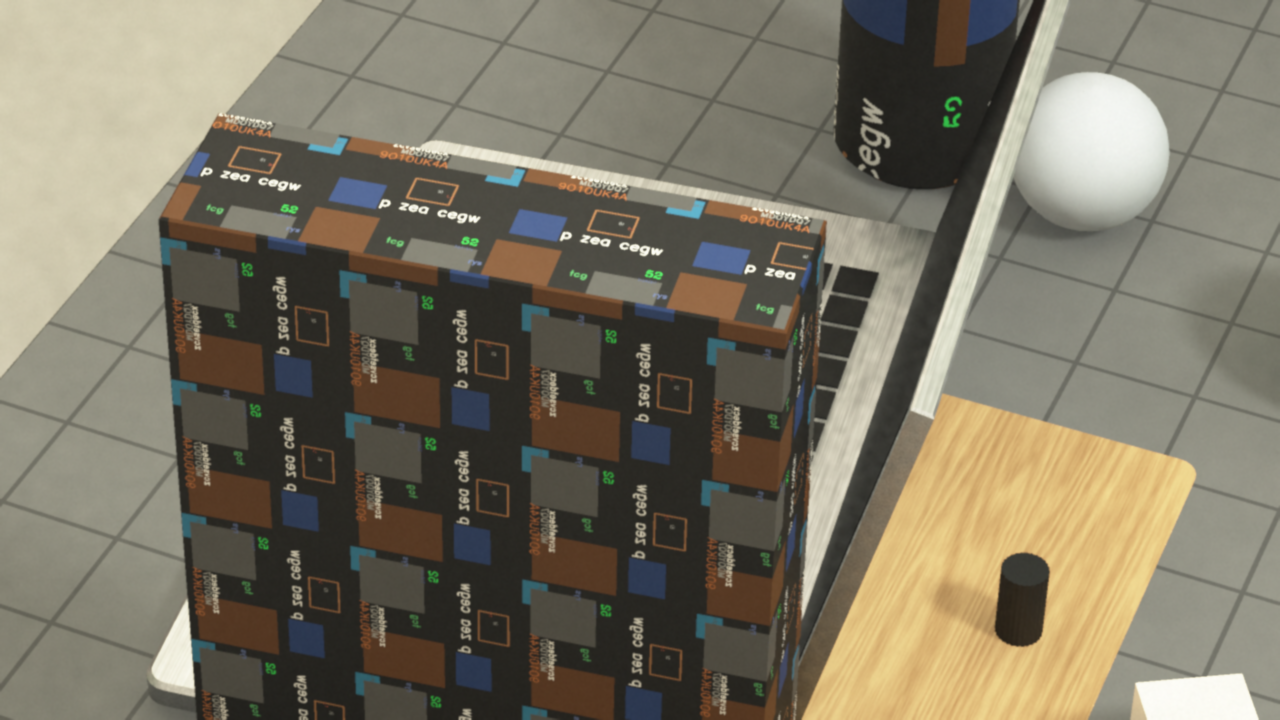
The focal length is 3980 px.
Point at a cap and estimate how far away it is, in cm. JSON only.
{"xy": [1022, 599], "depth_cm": 144.1}
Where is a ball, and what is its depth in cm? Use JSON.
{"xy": [1092, 152], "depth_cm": 159.7}
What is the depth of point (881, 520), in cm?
127.3
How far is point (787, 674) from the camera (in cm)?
128.1
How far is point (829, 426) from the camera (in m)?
1.529
